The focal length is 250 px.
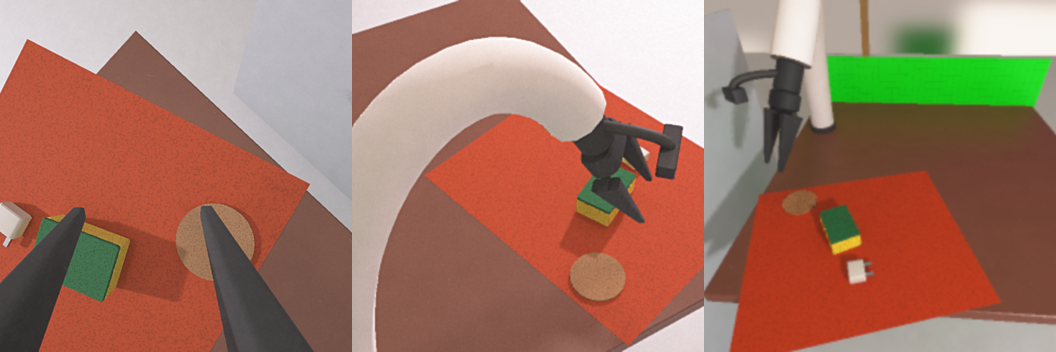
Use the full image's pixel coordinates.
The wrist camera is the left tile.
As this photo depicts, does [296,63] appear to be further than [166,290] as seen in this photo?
Yes

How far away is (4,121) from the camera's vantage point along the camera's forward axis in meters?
0.32

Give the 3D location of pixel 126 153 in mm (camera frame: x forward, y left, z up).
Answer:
(299, 61, 27)

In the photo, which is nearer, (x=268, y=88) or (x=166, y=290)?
(x=166, y=290)

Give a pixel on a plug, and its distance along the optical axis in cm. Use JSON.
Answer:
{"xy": [10, 221], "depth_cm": 29.4}

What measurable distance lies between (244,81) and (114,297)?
2.740ft

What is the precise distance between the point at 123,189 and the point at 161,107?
109 mm

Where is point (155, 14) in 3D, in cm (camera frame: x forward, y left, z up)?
(112.7, 9.5, 74.1)

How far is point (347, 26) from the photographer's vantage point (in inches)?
16.97

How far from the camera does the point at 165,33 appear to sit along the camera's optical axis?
3.665ft

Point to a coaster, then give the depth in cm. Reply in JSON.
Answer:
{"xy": [195, 241], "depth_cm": 28.1}

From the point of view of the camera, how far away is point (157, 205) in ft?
0.96

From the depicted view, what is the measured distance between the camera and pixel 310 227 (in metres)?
0.27

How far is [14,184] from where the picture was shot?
31.7 centimetres

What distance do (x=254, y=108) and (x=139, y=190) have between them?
855 millimetres

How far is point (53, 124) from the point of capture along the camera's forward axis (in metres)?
0.31

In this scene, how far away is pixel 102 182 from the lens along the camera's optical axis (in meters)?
0.30

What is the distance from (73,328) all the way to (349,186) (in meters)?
0.97

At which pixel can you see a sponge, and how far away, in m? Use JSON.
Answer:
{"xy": [92, 259], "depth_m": 0.259}

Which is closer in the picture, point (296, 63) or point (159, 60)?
point (159, 60)
